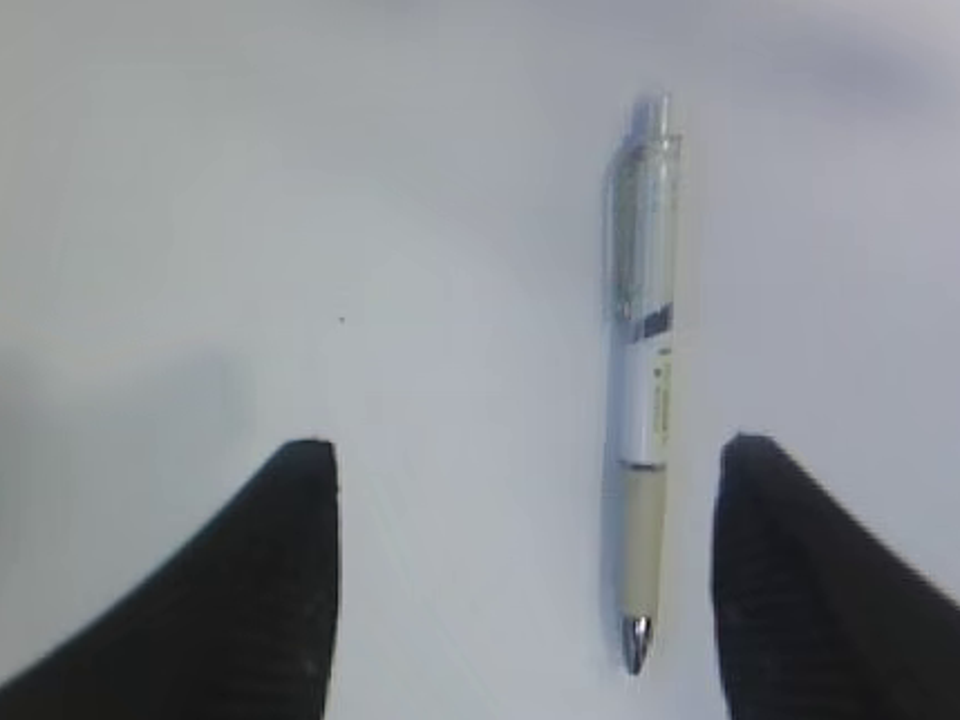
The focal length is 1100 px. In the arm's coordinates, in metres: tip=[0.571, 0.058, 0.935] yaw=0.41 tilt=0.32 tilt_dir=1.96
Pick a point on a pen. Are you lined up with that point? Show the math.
Pen: pixel (643, 374)
Spot straight below the gripper: (515, 318)
Gap right in the image ≈ 0.032 m
Gap up in the image ≈ -0.013 m
Image right, in the arm's axes = (cos(yaw), sin(yaw)) = (cos(0.41), sin(0.41)) = (0.917, 0.399)
Image up, in the arm's axes = (-sin(yaw), cos(yaw)) = (-0.399, 0.917)
Move = gap right · image right + gap up · image up = 0.032 · (0.917, 0.399) + (-0.013) · (-0.399, 0.917) = (0.035, 0.001) m
Target = tip + move = (0.571, 0.058) + (0.035, 0.001) = (0.606, 0.059) m
Distance to move = √(0.035² + 0.001²) = 0.035 m
Lined up (within 0.02 m)? 0.035 ≥ 0.02, so no
